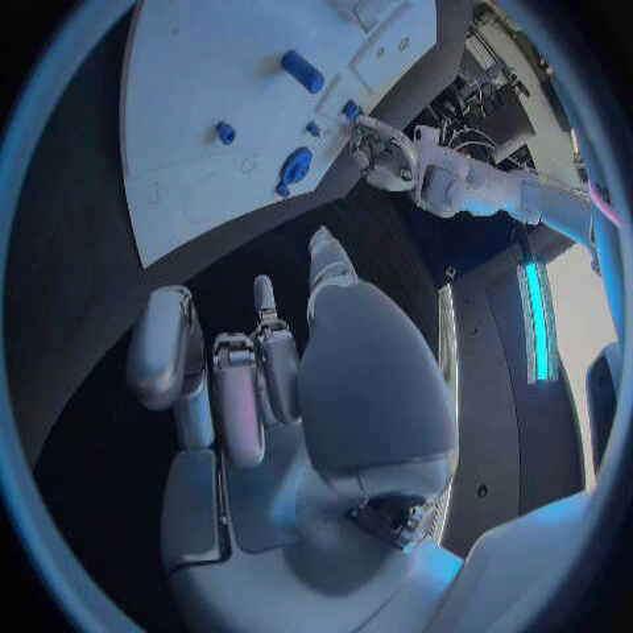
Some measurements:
Q1. Report the point-to-point distance between the point at 458,249 and the board at 172,198.
A1. ~123.9 in.

Q2. Report the point-to-point distance between the point at 464,313 and the point at 174,249.
A2. ~109.1 in.

Q3. Report the point-to-point distance between the point at 157,267 and the point at 286,152.
A3. ~8.4 in.

Q4. Report the point-to-point distance between the point at 156,234 and the point at 278,214.
A4. ~11.1 in.

